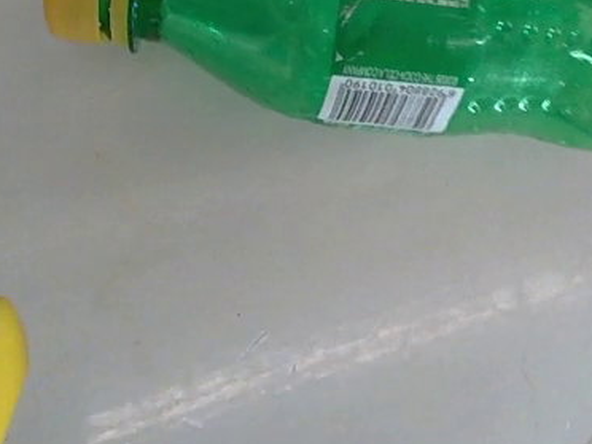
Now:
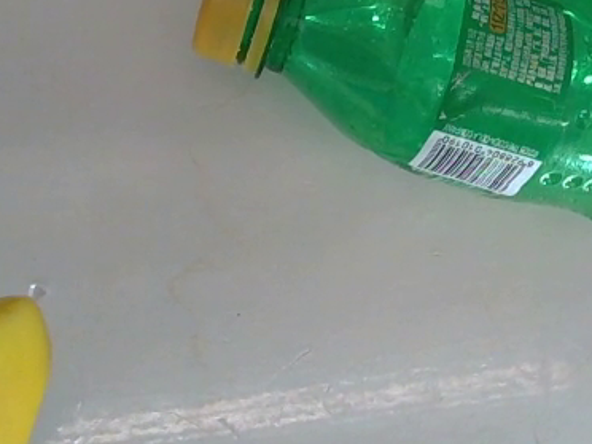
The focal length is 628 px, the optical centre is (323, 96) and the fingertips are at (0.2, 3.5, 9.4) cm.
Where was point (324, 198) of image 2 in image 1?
[248, 170]
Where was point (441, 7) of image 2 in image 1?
out of view
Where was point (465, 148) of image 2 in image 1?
[373, 89]
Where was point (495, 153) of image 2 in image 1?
[409, 88]
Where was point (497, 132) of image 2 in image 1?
[405, 65]
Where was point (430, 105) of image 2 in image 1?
[322, 48]
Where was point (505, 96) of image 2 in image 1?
[406, 21]
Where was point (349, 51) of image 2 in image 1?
[223, 2]
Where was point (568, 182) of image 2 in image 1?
[501, 105]
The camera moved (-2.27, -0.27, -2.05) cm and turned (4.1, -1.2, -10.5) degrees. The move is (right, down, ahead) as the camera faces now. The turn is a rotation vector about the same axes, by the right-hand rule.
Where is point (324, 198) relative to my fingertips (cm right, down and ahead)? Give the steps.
Same point in image 1: (248, 170)
Lens distortion: small
Corrected for the turn = (248, 170) rotated by (-4.1, 1.2, 10.5) degrees = (244, 202)
Shift in x = 244 - 324 = -80 px
Pixels from centre = 244 - 323 = -79 px
Depth = (focal length * move right - pixels from centre * move ahead) / shift = (628 * (-2.27) - (-79) * (-2.05)) / (-80) = (-1425.56 - 161.95) / (-80) = -1587.51 / (-80) = 19.8 cm
Right of the camera = (x - centre x) * depth / focal length = (324 - 323) * 19.8 / 628 = 0.0 cm
Down from the camera = (y - centre y) * depth / focal length = (198 - 96) * 19.8 / 628 = 3.2 cm
Offset = (right, down, depth) - fingertips = (0.0, 3.2, 19.8) - (0.2, 3.5, 9.4) = (-0.2, -0.3, 10.4) cm
If I closed now, would that point be between the fingertips? no
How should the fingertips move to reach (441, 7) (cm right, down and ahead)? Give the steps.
Same point in image 1: out of view, so can't triangulate
Depth by eye ~ 15.7 cm
Right of the camera = (x - centre x) * depth / focal length = (441 - 323) * 15.7 / 628 = 2.9 cm
Down from the camera = (y - centre y) * depth / focal length = (7 - 96) * 15.7 / 628 = -2.2 cm
Offset = (right, down, depth) - fingertips = (2.9, -2.2, 15.7) - (0.2, 3.5, 9.4) = (2.7, -5.7, 6.3) cm
If I closed now, would that point be between the fingertips? no
